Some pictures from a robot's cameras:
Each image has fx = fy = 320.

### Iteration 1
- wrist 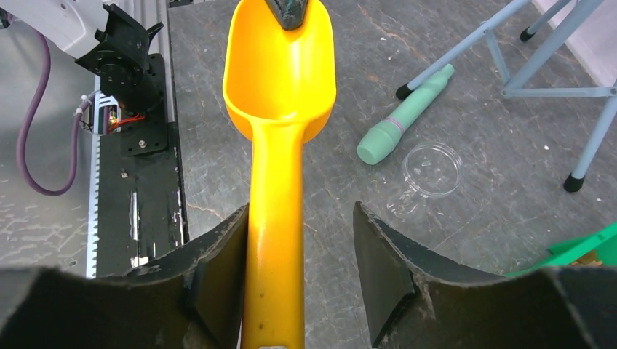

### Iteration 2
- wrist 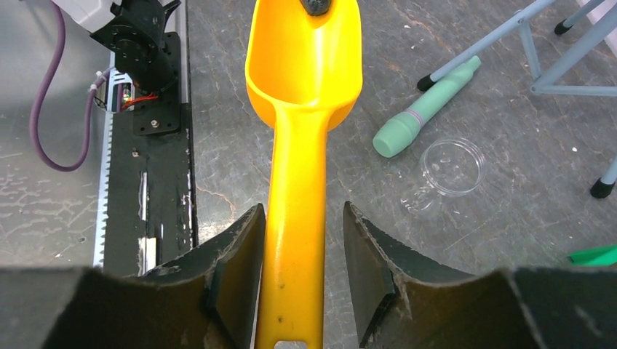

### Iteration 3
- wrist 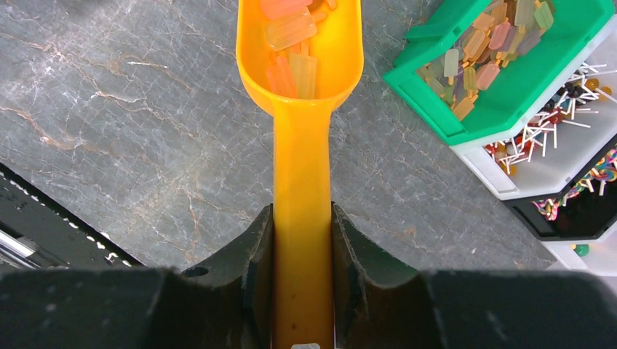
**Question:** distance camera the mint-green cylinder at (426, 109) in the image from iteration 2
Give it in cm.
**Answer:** 44.4 cm

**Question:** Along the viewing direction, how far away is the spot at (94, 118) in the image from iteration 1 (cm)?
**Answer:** 50.6 cm

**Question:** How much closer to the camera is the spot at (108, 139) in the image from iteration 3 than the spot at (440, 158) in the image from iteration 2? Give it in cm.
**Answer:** 15.6 cm

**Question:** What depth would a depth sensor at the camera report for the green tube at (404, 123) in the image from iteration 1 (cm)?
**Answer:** 46.2 cm

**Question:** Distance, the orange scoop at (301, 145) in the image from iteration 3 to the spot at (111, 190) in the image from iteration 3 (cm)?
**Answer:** 27.1 cm

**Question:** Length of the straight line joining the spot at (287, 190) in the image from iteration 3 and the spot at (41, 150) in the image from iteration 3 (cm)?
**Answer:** 28.9 cm

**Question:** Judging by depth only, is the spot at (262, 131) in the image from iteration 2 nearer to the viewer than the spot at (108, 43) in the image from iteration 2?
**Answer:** No

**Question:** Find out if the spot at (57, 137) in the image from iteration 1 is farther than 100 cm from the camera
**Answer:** No

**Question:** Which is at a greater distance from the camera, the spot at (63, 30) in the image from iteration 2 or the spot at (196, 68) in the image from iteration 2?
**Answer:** The spot at (196, 68) in the image from iteration 2

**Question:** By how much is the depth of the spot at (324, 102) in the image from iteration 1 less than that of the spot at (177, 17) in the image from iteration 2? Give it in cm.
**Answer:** 40.1 cm

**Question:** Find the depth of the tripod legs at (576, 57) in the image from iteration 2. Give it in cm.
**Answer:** 39.6 cm

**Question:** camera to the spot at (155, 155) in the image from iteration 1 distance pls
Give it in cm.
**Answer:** 47.5 cm

